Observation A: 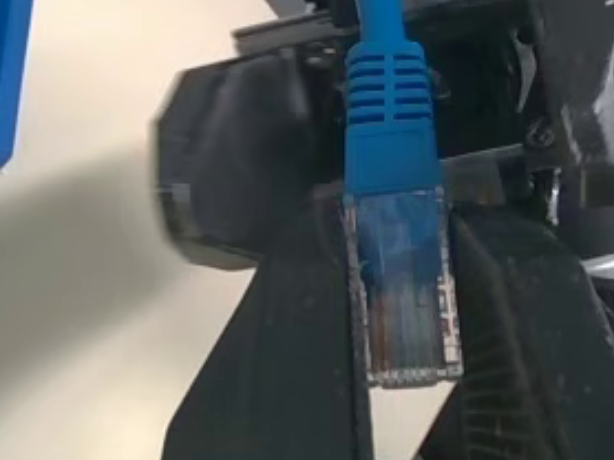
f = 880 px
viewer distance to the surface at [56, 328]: 324 mm
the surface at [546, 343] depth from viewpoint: 70 mm
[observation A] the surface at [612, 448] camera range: 62 mm
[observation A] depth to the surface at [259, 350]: 72 mm
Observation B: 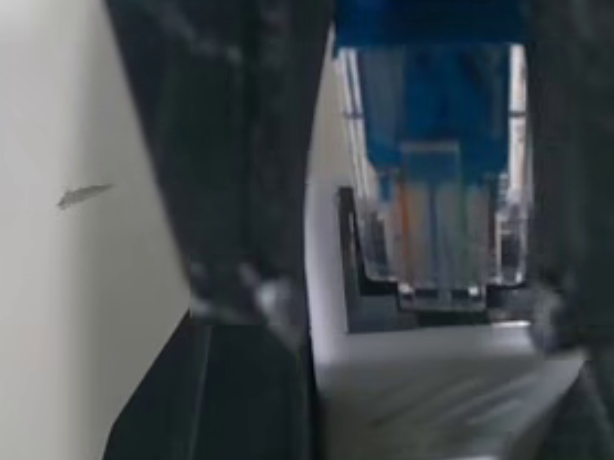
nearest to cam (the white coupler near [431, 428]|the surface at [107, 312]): The white coupler near [431, 428]
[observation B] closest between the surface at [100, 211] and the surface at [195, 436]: The surface at [195, 436]
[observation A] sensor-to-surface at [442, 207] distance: 95 mm
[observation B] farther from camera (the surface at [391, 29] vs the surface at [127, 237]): The surface at [127, 237]
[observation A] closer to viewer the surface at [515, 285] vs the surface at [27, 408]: The surface at [515, 285]
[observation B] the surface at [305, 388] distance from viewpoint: 70 mm
